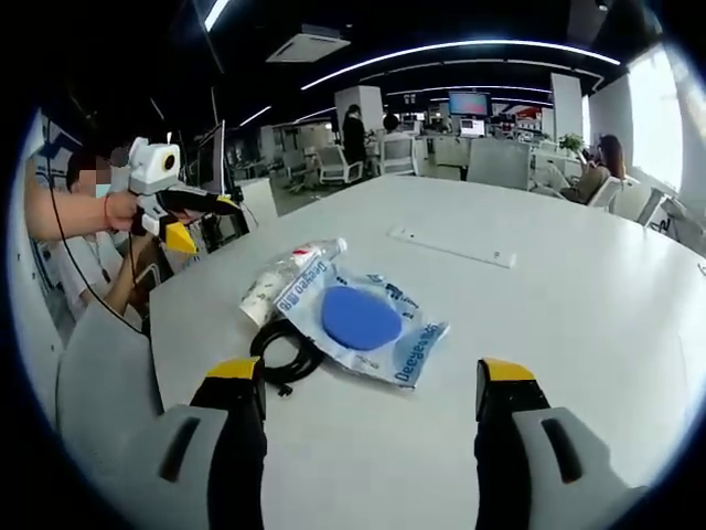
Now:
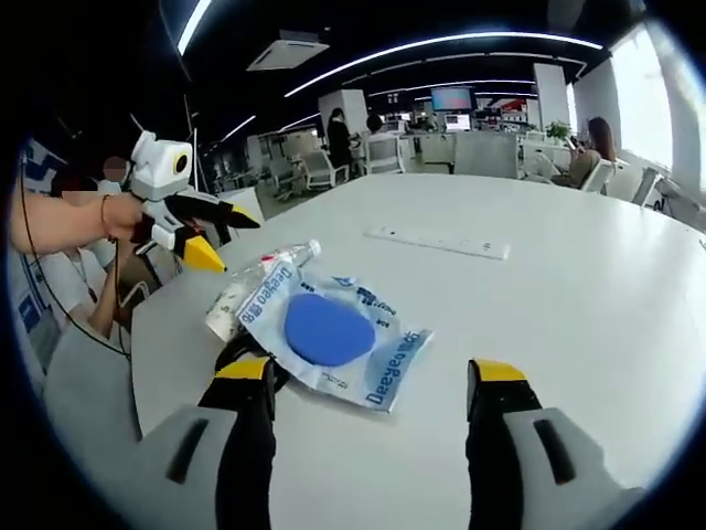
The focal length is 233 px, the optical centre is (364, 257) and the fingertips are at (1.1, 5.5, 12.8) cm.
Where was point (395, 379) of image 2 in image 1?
[419, 361]
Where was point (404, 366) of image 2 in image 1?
[426, 350]
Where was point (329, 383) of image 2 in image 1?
[362, 364]
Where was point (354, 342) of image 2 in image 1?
[384, 330]
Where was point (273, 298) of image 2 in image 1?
[309, 289]
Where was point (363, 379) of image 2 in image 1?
[391, 361]
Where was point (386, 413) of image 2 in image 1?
[412, 389]
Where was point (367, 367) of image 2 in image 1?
[395, 351]
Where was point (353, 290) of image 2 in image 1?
[382, 286]
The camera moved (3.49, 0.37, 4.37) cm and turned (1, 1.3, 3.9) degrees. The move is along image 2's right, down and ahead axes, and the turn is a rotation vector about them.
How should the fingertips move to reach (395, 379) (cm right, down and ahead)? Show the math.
In image 1: (419, 361)
Lens distortion: too large to triangulate
Depth ≈ 18.7 cm
Right of the camera ≈ 2.8 cm
Down from the camera ≈ 10.9 cm
Offset = (right, down, depth) − fingertips = (2.8, 10.9, 18.7) − (1.1, 5.5, 12.8) = (1.7, 5.4, 5.9) cm
Would the fingertips close on that exact spot? no
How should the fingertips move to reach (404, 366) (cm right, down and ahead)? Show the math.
In image 1: (426, 350)
Lens distortion: too large to triangulate
Depth ≈ 19.5 cm
Right of the camera ≈ 3.7 cm
Down from the camera ≈ 9.9 cm
Offset = (right, down, depth) − fingertips = (3.7, 9.9, 19.5) − (1.1, 5.5, 12.8) = (2.6, 4.4, 6.7) cm
Would the fingertips close on that exact spot? no
